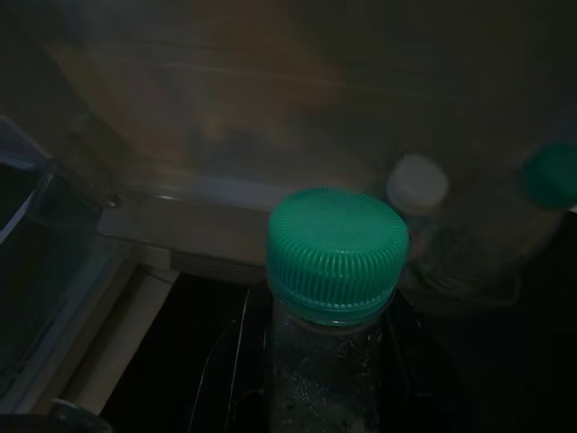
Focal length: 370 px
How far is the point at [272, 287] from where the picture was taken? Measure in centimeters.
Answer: 7.5 centimeters
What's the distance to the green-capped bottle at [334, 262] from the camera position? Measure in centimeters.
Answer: 6.5 centimeters
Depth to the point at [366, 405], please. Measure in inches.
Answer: 3.0 inches
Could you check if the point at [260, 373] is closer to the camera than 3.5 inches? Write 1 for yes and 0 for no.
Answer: 1
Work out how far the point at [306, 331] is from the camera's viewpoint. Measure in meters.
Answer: 0.075 meters
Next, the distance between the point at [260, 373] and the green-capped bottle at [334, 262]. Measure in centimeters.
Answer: 2.6 centimeters
